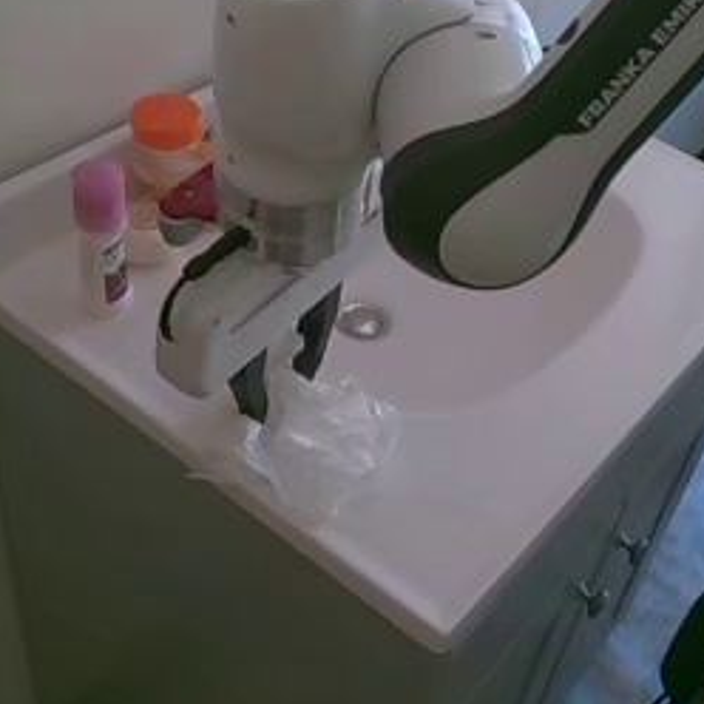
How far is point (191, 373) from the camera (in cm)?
64.2
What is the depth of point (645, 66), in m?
0.49
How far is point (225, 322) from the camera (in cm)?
63.4
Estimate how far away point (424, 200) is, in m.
0.52
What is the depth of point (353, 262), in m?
0.74
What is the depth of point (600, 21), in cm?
48.0
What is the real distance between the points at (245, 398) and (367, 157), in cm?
20.9
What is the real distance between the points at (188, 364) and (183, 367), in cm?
0.7
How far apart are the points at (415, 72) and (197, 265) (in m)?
0.16
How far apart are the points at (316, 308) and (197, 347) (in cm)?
14.5
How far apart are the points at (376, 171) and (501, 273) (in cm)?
14.4
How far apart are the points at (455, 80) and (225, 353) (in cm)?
21.9
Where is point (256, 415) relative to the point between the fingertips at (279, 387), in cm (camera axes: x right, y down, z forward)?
-1.1, 1.7, -3.5
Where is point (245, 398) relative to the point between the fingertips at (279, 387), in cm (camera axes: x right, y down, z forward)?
-1.7, 0.5, -4.9
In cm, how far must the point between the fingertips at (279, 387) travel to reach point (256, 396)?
5.4
